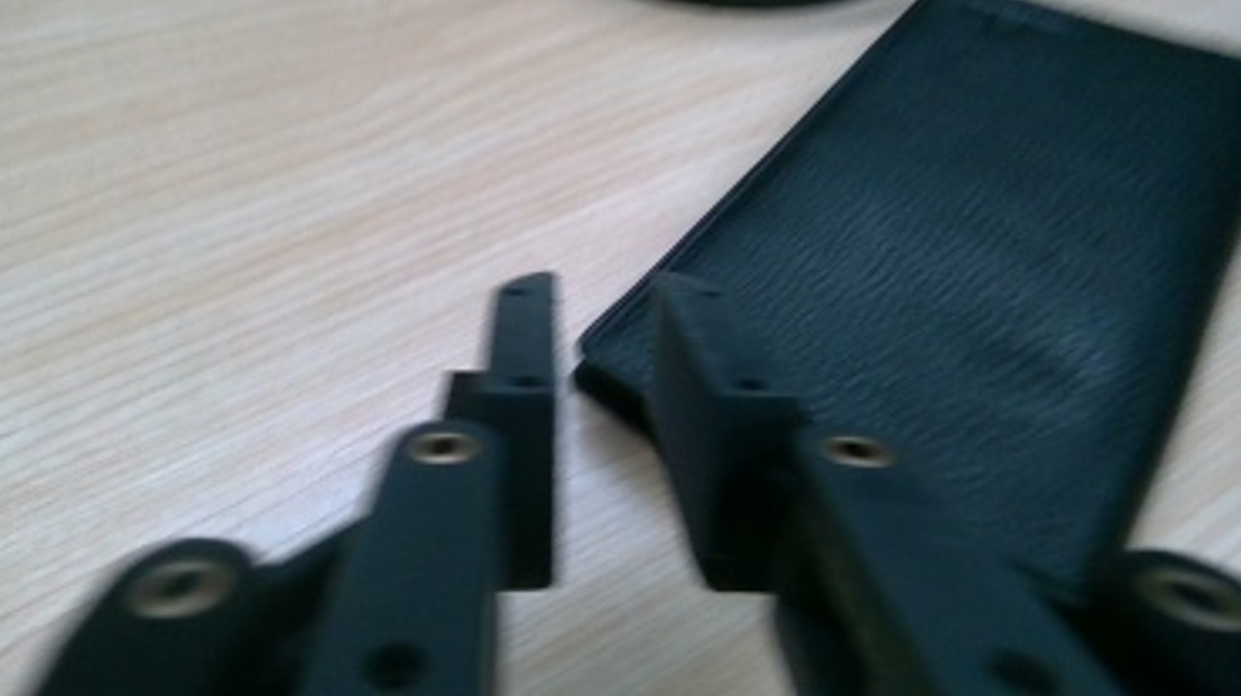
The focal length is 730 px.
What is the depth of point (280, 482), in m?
0.14
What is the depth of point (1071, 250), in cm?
16.2
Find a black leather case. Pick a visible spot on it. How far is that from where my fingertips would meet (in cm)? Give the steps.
Where the fingertips would meet: pixel (597, 341), depth ~ 11.4 cm
Black leather case: pixel (966, 247), depth ~ 16.5 cm
Ahead = object depth - fingertip depth = 16.5 - 11.4 = 5.1 cm
Right of the fingertips ~ 8.9 cm
Down from the fingertips ~ -1.8 cm
Straight-line distance = sqrt(ahead**2 + right**2 + down**2) = sqrt(5.1**2 + 8.9**2 + (-1.8)**2) = 10.4 cm
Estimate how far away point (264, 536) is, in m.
0.14
